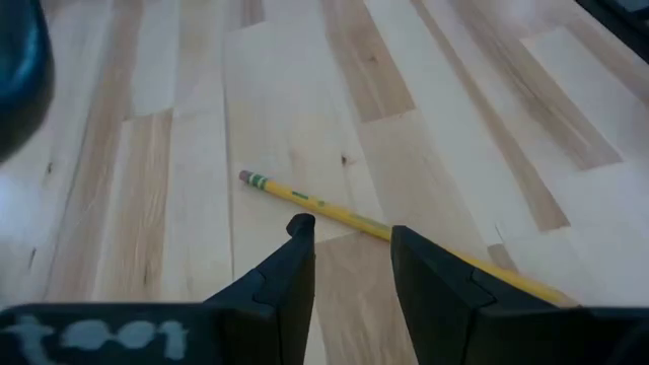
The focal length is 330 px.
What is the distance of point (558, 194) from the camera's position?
17.2 centimetres

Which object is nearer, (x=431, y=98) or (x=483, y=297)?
(x=483, y=297)

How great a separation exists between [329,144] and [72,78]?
28.0cm

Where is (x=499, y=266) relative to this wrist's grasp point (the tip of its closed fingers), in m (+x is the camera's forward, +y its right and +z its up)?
(0.050, 0.074, -0.020)

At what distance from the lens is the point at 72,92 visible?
303 millimetres

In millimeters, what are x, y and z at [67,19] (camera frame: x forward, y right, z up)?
(383, -306, 196)

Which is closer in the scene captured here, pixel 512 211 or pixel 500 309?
pixel 500 309

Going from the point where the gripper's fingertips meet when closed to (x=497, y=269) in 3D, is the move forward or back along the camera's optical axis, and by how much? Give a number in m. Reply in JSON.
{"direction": "forward", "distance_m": 0.049}

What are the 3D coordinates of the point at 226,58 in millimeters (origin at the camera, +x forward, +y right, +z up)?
(286, -88, 112)

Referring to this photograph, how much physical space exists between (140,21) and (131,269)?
0.28 metres

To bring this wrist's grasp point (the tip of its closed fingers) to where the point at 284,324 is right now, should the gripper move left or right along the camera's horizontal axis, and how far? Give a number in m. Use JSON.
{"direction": "left", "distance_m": 0.018}

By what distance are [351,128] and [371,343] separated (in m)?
0.13

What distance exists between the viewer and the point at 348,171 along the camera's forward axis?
0.665 ft

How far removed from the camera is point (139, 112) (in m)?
0.27

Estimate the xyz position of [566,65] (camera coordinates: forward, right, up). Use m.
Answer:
(0.214, 0.158, 0.079)

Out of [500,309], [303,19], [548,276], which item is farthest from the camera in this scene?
[303,19]

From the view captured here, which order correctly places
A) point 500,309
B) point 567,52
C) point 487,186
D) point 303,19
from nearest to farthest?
point 500,309 < point 487,186 < point 567,52 < point 303,19

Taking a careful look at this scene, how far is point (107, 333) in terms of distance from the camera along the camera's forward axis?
35 mm

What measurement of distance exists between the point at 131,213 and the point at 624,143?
300 mm

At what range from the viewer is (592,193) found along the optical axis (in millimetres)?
169

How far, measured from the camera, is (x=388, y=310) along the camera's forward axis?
0.16m

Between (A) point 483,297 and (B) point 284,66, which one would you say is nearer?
(A) point 483,297

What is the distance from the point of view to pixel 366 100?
23.1 centimetres

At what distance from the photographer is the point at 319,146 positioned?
21.7cm

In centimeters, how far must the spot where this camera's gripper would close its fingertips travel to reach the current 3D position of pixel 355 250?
6.9

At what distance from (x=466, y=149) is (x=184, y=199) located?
0.18 m

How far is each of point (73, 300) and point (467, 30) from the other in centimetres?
32.3
